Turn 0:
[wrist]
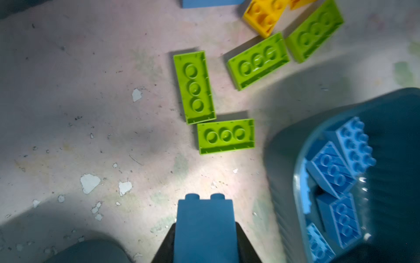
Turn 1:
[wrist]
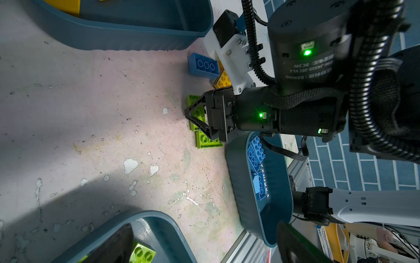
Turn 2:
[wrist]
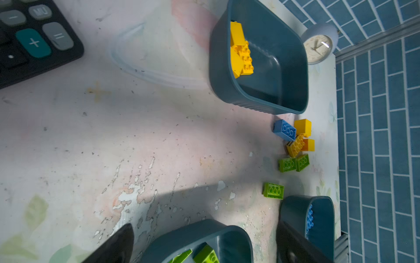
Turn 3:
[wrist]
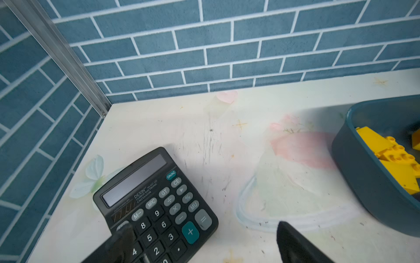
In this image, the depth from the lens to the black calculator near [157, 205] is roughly 206 millimeters.
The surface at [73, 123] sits 360 millimeters from the camera.
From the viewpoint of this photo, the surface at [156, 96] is 424 millimeters away.
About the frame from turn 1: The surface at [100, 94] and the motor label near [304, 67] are 234 millimeters apart.
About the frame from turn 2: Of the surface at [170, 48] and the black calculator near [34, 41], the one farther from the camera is the surface at [170, 48].
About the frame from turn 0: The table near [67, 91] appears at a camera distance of 141 millimeters.
